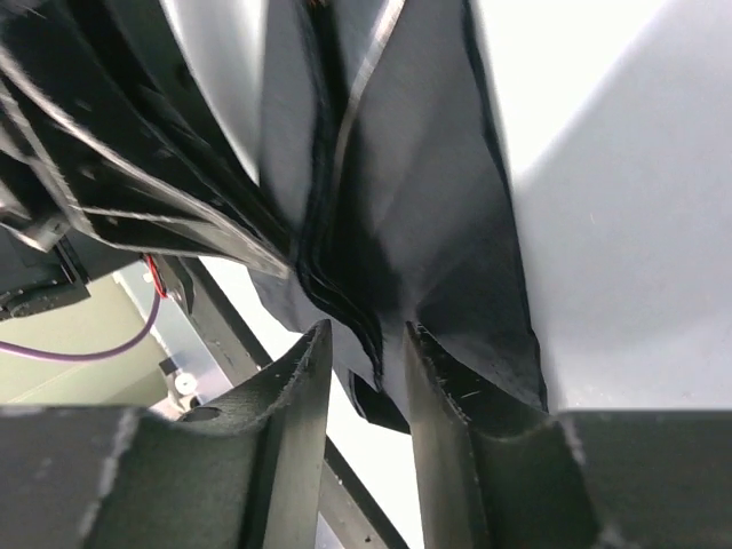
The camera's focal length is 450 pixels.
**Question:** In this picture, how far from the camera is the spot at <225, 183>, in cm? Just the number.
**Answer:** 17.4

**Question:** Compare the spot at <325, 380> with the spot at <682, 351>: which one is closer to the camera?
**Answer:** spot at <682, 351>

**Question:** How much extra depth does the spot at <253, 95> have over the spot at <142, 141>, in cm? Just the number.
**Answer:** 2.6

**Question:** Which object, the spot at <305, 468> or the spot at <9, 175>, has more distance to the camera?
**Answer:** spot at <9, 175>

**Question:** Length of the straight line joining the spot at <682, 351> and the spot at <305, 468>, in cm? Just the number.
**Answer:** 8.4

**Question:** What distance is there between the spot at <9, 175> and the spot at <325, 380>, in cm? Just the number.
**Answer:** 13.8

